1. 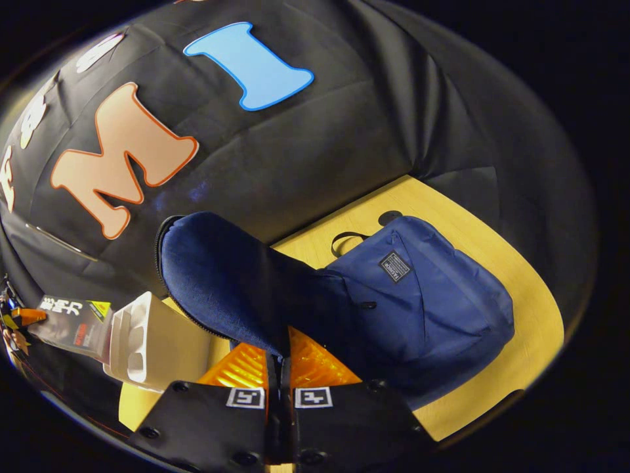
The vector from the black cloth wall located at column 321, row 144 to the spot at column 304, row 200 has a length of 15.4 cm.
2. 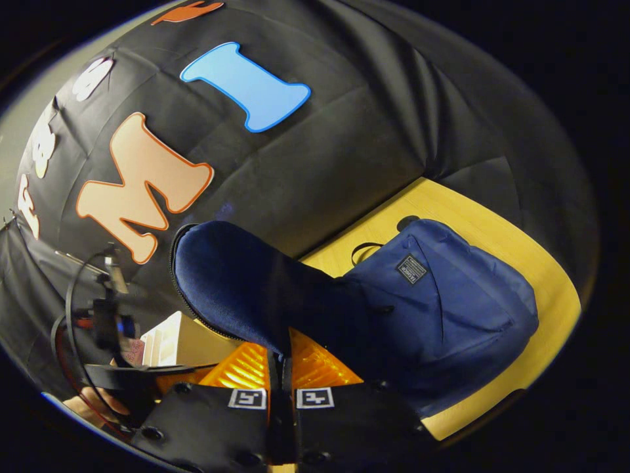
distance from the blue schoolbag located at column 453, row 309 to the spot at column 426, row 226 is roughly 15.8 cm
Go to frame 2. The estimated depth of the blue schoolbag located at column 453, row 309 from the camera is 19.9 cm.
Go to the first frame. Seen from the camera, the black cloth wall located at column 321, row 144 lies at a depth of 40.3 cm.
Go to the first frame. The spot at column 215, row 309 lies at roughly 9.8 cm from the camera.
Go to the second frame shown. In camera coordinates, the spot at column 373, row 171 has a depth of 46.9 cm.
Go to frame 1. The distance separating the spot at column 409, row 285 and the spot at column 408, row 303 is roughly 2.8 cm.
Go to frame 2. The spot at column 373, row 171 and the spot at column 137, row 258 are 69.4 cm apart.
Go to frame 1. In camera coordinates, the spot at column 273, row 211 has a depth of 48.7 cm.
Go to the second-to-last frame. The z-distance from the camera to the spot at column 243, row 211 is 45.9 cm.
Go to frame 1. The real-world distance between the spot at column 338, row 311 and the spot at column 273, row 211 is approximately 32.1 cm.
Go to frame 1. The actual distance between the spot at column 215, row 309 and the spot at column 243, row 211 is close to 39.3 cm.
